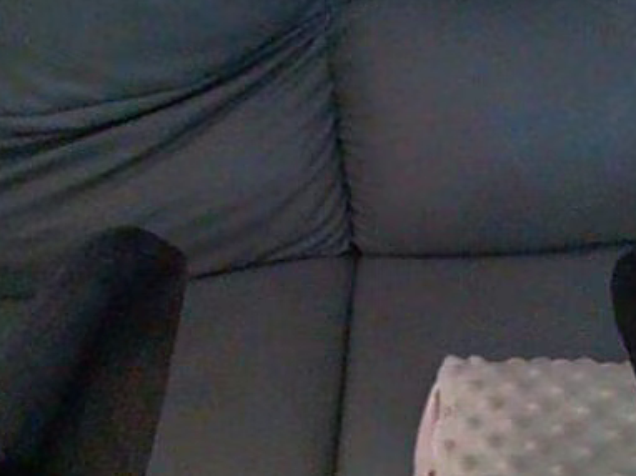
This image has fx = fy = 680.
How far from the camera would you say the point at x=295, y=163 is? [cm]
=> 62.7 centimeters.
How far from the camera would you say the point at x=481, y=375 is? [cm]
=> 42.7 centimeters.
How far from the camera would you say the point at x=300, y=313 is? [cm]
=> 60.1 centimeters.
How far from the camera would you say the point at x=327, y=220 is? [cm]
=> 64.4 centimeters.
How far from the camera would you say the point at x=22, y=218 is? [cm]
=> 63.4 centimeters.
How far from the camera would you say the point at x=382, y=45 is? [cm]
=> 59.4 centimeters.
